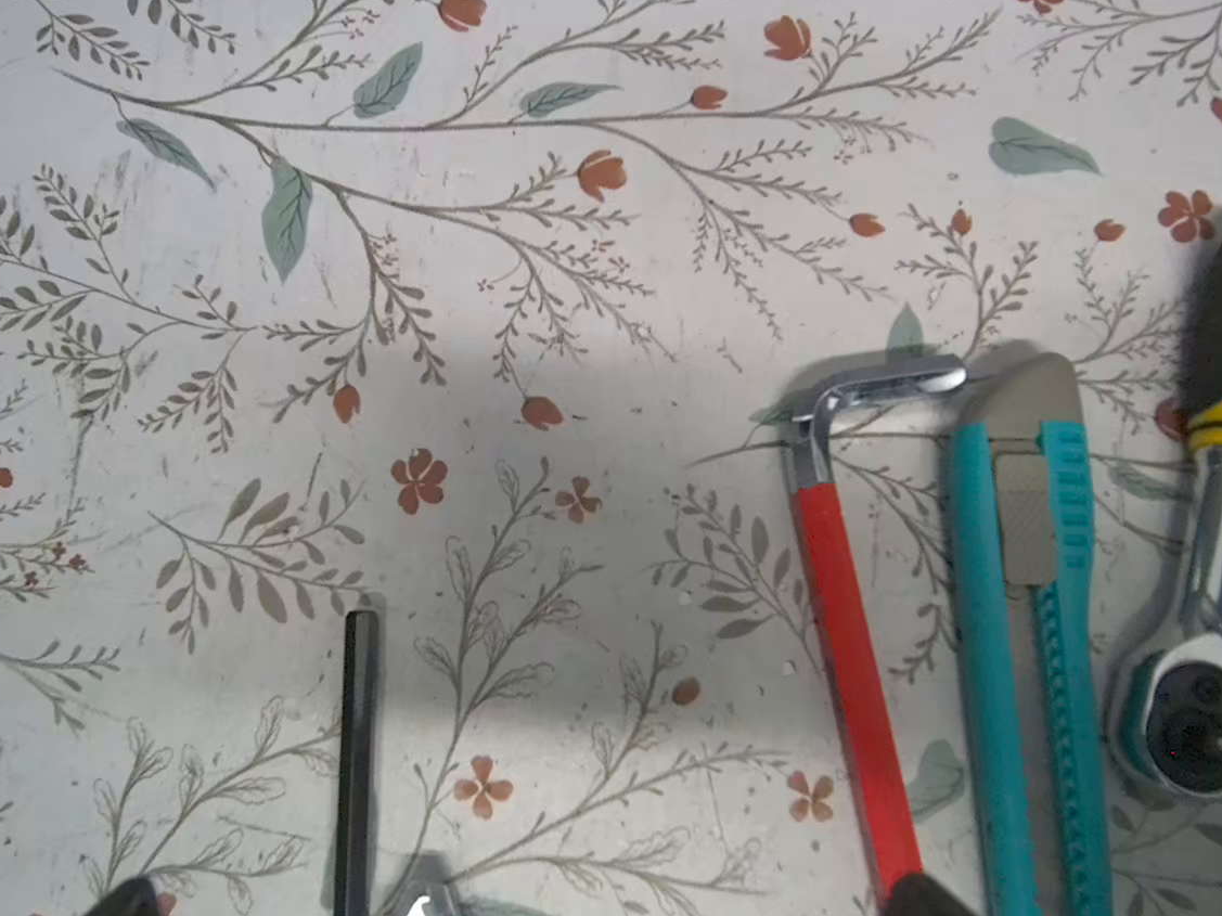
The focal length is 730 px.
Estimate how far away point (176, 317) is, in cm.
22.3
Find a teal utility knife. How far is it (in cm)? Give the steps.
Location: (1023, 462)
Edges: (964, 696), (1093, 690)
Size in pixels = sqrt((1093 - 964)**2 + (696 - 690)**2) = 129 px
Actual size ~ 3.0 cm
Depth = focal length * actual size / size in pixels = 730 * 3.0 / 129 = 17.0 cm
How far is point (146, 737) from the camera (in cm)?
19.7
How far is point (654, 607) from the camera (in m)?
0.198
